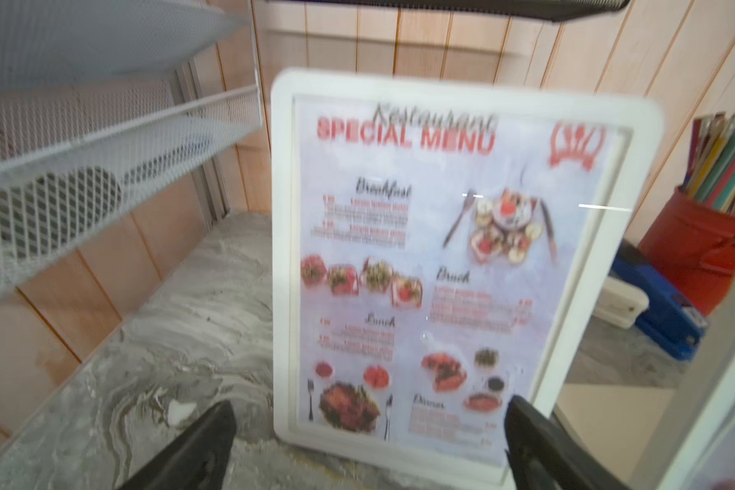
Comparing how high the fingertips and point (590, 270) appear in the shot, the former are lower.
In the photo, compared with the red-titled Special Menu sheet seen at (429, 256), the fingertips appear lower.
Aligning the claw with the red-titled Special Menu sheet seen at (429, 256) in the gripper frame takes 1.2 inches to the right and 0.9 inches up.
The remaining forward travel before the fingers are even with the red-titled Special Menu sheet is 2.5 inches.
